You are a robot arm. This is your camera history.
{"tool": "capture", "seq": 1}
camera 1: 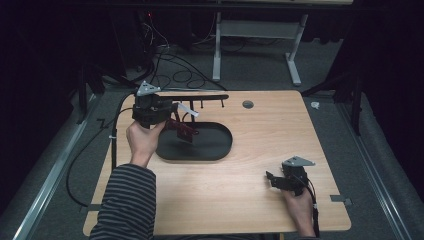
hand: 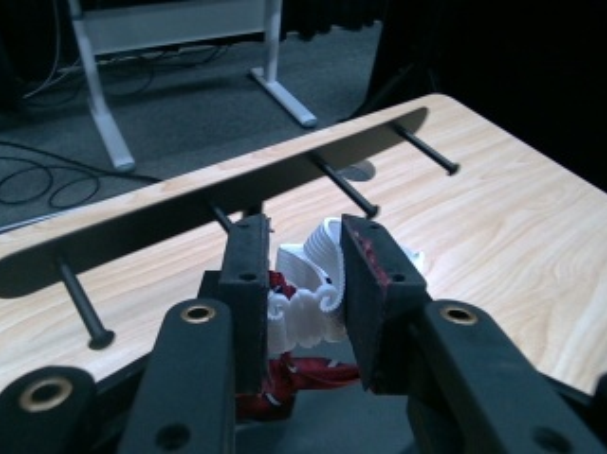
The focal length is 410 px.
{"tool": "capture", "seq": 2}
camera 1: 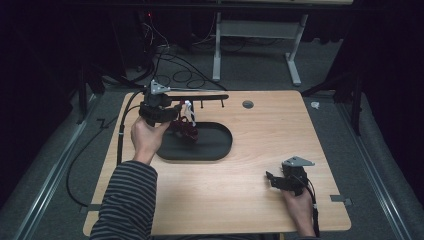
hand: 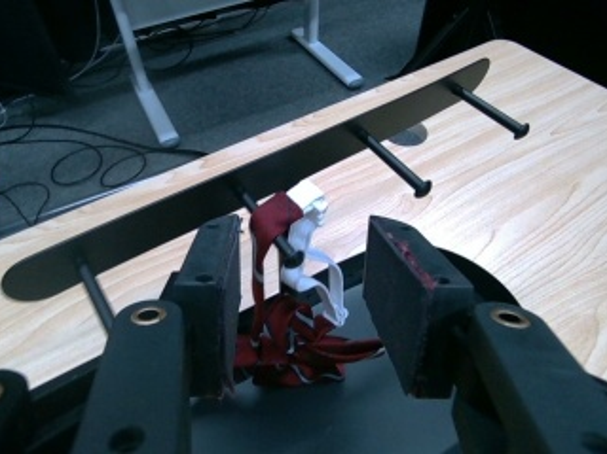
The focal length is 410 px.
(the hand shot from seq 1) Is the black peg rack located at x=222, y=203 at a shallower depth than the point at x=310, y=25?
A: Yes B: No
A
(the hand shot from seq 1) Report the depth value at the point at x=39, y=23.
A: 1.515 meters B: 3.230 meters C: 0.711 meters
A
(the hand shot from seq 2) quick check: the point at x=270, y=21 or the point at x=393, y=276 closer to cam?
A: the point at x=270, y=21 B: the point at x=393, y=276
B
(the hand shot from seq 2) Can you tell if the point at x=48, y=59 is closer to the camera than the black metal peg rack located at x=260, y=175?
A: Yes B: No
B
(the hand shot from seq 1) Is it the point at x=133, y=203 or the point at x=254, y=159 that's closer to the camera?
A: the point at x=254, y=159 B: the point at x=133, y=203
B
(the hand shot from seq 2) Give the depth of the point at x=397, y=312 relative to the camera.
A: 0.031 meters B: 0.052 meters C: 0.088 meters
C
